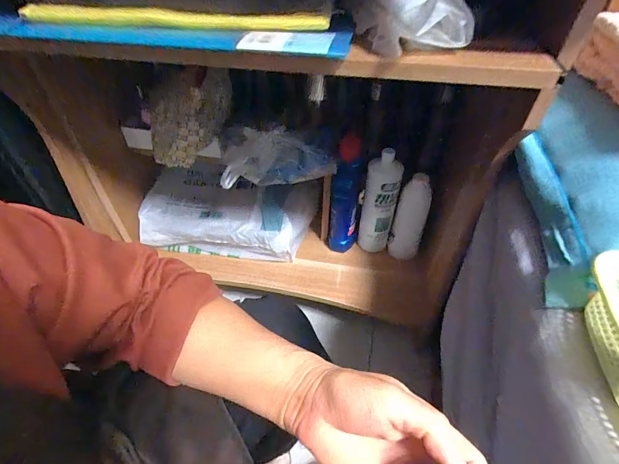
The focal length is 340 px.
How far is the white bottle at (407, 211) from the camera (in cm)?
74.9
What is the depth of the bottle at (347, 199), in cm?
73.7
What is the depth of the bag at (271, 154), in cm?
66.3
